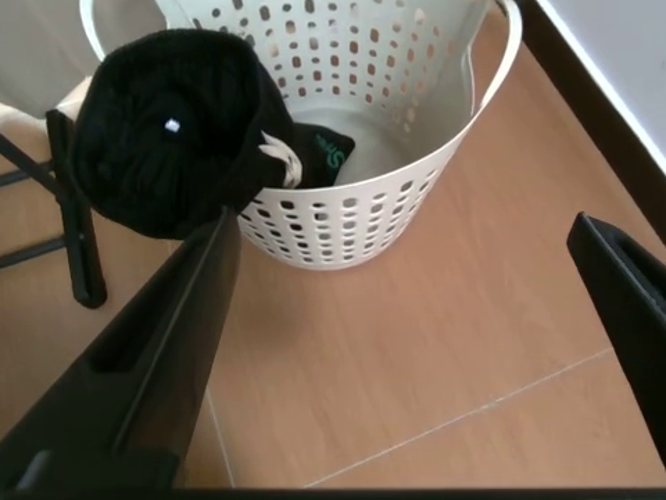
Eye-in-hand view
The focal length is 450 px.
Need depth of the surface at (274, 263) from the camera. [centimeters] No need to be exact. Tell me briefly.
Relative to the camera, the surface at (274, 263) sits at a depth of 78 cm.

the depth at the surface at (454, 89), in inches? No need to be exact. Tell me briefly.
The distance between the lens and the surface at (454, 89) is 24 in.

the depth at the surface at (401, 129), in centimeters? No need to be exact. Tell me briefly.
From where the picture was taken, the surface at (401, 129) is about 79 cm away.

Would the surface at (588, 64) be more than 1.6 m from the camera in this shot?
No

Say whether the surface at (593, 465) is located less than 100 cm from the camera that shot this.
Yes

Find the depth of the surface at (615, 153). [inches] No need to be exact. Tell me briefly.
From the lens, the surface at (615, 153) is about 32 in away.

